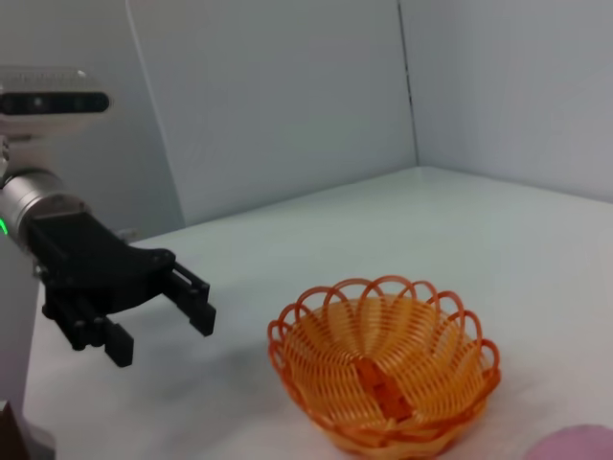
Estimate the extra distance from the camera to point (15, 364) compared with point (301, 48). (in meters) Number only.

0.312

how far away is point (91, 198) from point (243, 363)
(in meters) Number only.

0.826

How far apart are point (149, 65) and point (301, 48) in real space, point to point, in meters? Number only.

0.221

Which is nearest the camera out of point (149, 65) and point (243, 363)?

point (243, 363)

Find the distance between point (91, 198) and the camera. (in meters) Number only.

1.145

